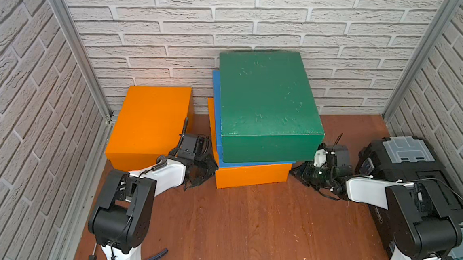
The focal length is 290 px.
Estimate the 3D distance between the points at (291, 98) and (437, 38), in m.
0.589
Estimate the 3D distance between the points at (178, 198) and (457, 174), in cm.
86.9
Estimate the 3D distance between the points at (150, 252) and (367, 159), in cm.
73.0
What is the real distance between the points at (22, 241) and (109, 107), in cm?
61.6
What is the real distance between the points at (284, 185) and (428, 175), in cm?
42.5
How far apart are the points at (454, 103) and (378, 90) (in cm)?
31.9
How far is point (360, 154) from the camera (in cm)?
97.5
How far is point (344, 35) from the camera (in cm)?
100.6
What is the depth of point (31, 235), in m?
0.806
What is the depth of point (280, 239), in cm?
90.0
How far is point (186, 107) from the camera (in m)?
1.099
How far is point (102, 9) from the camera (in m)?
0.927
